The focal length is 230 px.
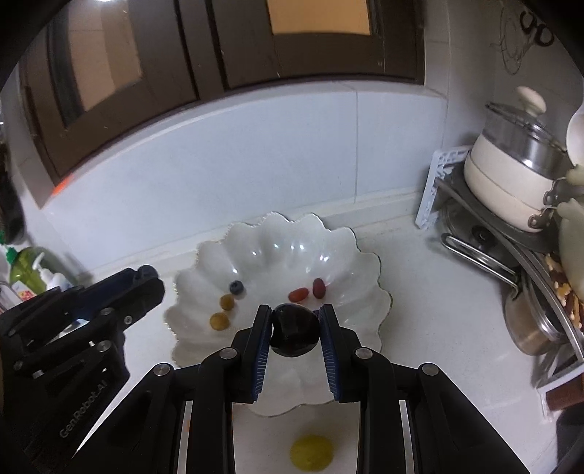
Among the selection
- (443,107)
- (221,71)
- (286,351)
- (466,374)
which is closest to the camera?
(286,351)

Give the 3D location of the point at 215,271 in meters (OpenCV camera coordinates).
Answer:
(-0.124, 0.031, 0.336)

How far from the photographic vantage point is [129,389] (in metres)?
0.234

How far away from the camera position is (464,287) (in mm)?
295

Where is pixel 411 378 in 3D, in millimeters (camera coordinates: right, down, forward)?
(43, 47, 66)

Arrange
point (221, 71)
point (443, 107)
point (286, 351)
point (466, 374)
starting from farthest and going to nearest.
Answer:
point (443, 107) → point (221, 71) → point (466, 374) → point (286, 351)

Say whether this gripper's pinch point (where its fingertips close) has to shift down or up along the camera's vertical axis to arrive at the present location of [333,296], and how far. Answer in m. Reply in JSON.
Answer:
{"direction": "down", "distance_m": 0.027}

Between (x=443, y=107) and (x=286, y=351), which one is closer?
(x=286, y=351)

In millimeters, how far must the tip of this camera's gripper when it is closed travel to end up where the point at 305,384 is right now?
146

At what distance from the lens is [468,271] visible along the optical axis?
0.314 meters

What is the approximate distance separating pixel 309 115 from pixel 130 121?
0.935ft

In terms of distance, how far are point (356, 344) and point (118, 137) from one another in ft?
1.393

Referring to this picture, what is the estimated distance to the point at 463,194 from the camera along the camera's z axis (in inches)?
10.01

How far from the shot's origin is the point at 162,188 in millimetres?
284

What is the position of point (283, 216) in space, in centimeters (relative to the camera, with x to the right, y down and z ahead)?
(-1.9, -5.4, 35.2)

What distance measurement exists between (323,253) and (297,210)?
0.092 metres

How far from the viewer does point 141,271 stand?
4.84 inches

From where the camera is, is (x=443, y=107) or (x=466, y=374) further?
(x=443, y=107)

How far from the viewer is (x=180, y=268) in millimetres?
383

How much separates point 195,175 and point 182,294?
0.558 feet

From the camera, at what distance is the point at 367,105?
0.856 ft

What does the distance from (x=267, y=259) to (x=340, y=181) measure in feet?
0.570

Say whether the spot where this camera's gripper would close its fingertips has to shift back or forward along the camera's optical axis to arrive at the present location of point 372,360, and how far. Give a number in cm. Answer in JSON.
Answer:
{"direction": "back", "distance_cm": 5.9}

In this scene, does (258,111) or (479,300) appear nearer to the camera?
(258,111)

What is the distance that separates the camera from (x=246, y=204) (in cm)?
34.5

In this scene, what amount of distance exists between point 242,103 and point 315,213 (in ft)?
0.701

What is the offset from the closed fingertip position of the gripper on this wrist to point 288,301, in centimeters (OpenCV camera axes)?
(-1.1, 3.6, 18.9)
